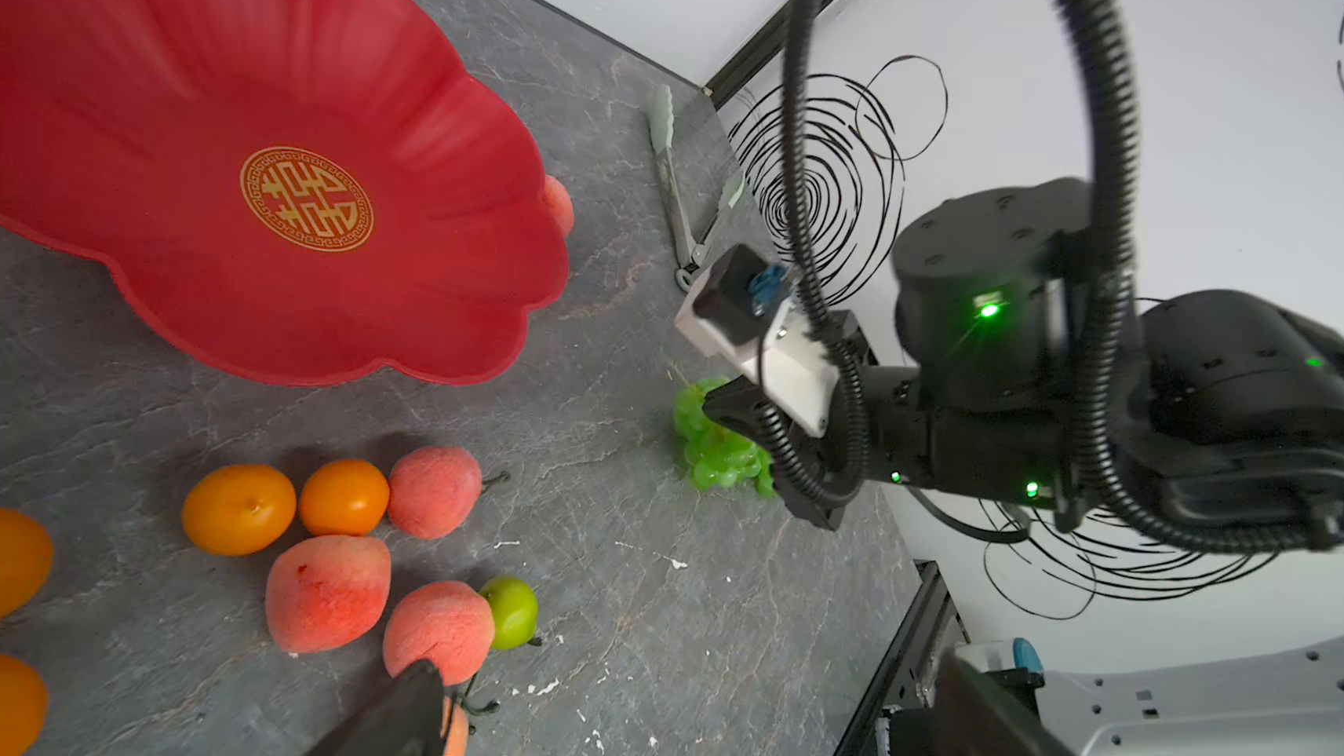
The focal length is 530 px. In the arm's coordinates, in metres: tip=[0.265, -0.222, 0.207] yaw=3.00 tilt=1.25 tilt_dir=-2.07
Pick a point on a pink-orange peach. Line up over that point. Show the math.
Pink-orange peach: pixel (332, 577)
Going straight down, the gripper lands at: (328, 737)
Gap right in the image ≈ -0.026 m
Gap up in the image ≈ 0.045 m
Image right, in the arm's axes = (cos(yaw), sin(yaw)) = (cos(3.00), sin(3.00)) = (-0.990, 0.141)
Image up, in the arm's axes = (-sin(yaw), cos(yaw)) = (-0.141, -0.990)
Move = gap right * image right + gap up * image up = -0.026 * (-0.990, 0.141) + 0.045 * (-0.141, -0.990) = (0.019, -0.048) m
New position = tip + move = (0.265, -0.222) + (0.019, -0.048) = (0.284, -0.270) m
Distance to move = sqrt(0.019^2 + (-0.048)^2) = 0.052 m
Lined up already (within 0.02 m)? 0.052 >= 0.02, so no
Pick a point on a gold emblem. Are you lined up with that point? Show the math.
Gold emblem: pixel (300, 191)
Going straight down, the gripper lands at: (328, 737)
Gap right in the image ≈ -0.097 m
Gap up in the image ≈ 0.226 m
Image right, in the arm's axes = (cos(yaw), sin(yaw)) = (cos(3.00), sin(3.00)) = (-0.990, 0.141)
Image up, in the arm's axes = (-sin(yaw), cos(yaw)) = (-0.141, -0.990)
Move = gap right * image right + gap up * image up = -0.097 * (-0.990, 0.141) + 0.226 * (-0.141, -0.990) = (0.064, -0.237) m
New position = tip + move = (0.265, -0.222) + (0.064, -0.237) = (0.329, -0.459) m
Distance to move = sqrt(0.064^2 + (-0.237)^2) = 0.245 m
Lined up (within 0.02 m)? 0.245 >= 0.02, so no
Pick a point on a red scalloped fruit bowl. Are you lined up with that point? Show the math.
Red scalloped fruit bowl: pixel (217, 115)
Going straight down, the gripper lands at: (328, 737)
Gap right in the image ≈ -0.139 m
Gap up in the image ≈ 0.239 m
Image right, in the arm's axes = (cos(yaw), sin(yaw)) = (cos(3.00), sin(3.00)) = (-0.990, 0.141)
Image up, in the arm's axes = (-sin(yaw), cos(yaw)) = (-0.141, -0.990)
Move = gap right * image right + gap up * image up = -0.139 * (-0.990, 0.141) + 0.239 * (-0.141, -0.990) = (0.104, -0.256) m
New position = tip + move = (0.265, -0.222) + (0.104, -0.256) = (0.369, -0.478) m
Distance to move = sqrt(0.104^2 + (-0.256)^2) = 0.276 m
Lined up (within 0.02 m)? 0.276 >= 0.02, so no
